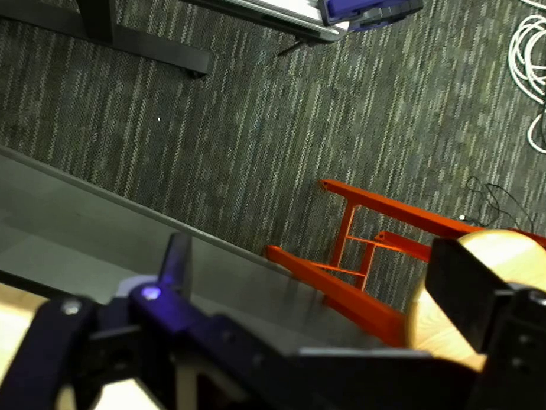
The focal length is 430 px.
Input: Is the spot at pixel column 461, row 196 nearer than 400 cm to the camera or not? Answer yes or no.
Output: yes
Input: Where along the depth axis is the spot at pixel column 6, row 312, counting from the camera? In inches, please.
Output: 10.6
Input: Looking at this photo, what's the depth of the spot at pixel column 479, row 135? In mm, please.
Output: 1656
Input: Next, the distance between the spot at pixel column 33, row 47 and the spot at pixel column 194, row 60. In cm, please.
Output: 44.2
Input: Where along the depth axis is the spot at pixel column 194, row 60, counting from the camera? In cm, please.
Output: 120.7
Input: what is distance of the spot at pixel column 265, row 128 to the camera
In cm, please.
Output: 137.5
